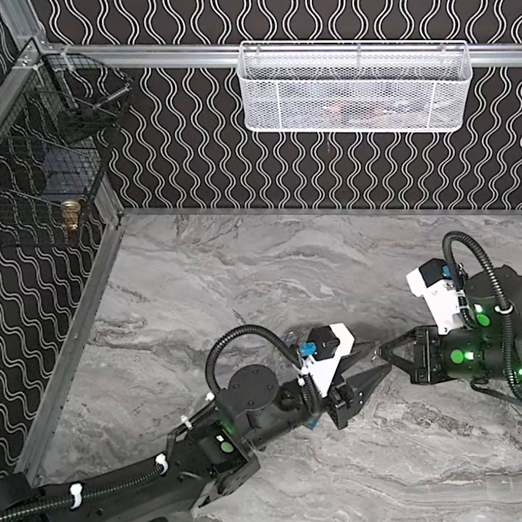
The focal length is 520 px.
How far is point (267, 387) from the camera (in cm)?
58.9
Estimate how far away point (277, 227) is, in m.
1.197
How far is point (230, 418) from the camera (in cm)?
57.1
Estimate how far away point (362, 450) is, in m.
0.880
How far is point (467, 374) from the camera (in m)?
0.589
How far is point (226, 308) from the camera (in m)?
1.062
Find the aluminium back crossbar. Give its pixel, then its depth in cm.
(54, 53), 92.2 cm
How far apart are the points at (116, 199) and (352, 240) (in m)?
0.564
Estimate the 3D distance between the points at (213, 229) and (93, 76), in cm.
38.6
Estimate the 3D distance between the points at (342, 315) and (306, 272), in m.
0.132
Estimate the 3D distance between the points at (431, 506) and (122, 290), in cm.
72.2
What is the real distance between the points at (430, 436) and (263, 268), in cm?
48.3
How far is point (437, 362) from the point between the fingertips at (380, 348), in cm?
10.4
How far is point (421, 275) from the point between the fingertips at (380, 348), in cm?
11.8
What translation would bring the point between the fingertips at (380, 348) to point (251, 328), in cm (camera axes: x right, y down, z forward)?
-14.8, -4.3, -13.6
